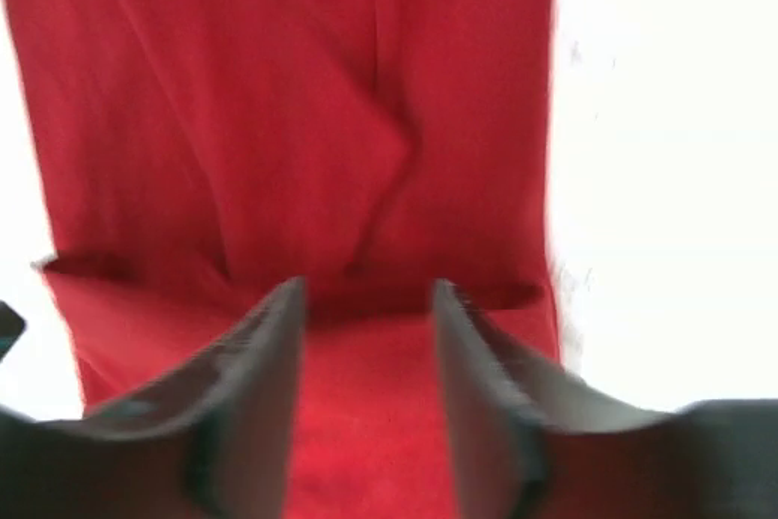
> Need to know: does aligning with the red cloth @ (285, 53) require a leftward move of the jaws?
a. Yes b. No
a.
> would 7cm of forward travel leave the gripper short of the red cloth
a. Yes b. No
a.
